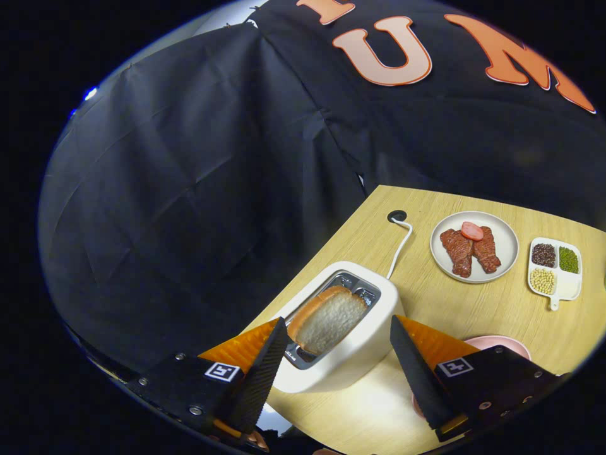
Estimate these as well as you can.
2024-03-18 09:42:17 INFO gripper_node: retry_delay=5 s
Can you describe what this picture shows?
A gripper with two black and orange fingers is over a white toaster holding bread, with a plate of meat and a divided dish nearby on a table, in front of dark fabric.
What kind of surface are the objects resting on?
They are on a light wood-grain tabletop.
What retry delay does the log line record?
The log line records a retry delay of 5 s.
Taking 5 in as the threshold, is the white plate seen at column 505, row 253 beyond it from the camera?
Yes.
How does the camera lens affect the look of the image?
It gives a wide, fisheye-style view with curved distortion and dark corners.
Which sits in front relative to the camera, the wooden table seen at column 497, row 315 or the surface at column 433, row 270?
The wooden table seen at column 497, row 315.
